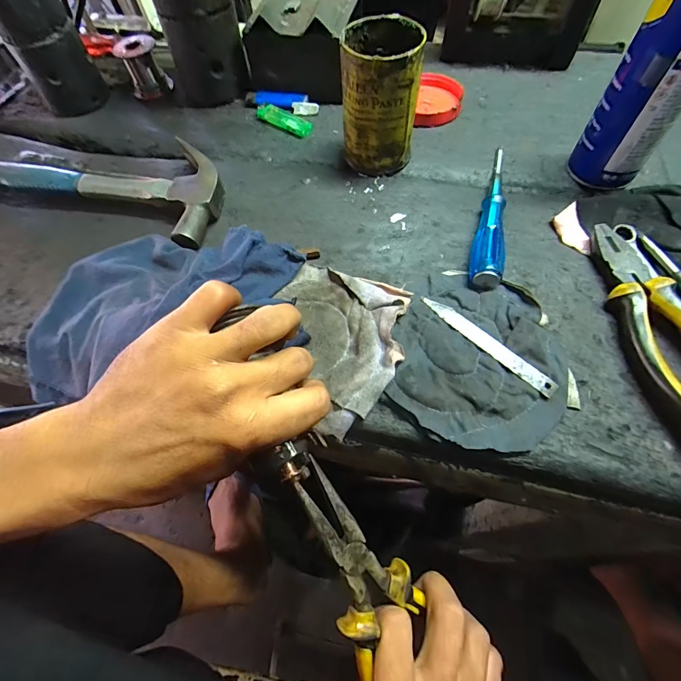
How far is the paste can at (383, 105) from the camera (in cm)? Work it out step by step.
Edges: (383, 14), (383, 176)
Physical size across the view ~ 16.3 cm
Apparent size = 176 - 14 = 162 px
Focal length ~ 360 px
Distance from the camera = focal length * physical size / apparent size = 360 * 16.3 / 162 = 36.2 cm
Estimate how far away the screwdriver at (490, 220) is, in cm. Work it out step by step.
Edges: (500, 148), (483, 291)
Physical size across the view ~ 13.9 cm
Apparent size = sqrt((500 - 483)**2 + (291 - 148)**2) = 144 px
Distance from the camera = focal length * physical size / apparent size = 360 * 13.9 / 144 = 34.8 cm
